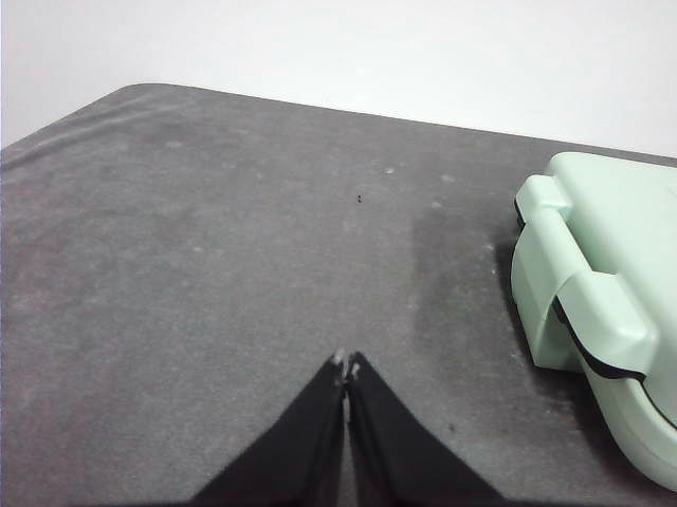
range to point (196, 104) = 649mm.
Euclidean distance point (70, 424) to point (332, 456) = 191mm.
Euclidean point (492, 353)–point (454, 37) = 484mm.
depth of point (245, 100) = 685mm.
3D distance between point (245, 100) and point (315, 275) = 425mm.
range to point (492, 353) = 302mm.
depth reading for point (454, 37) = 635mm.
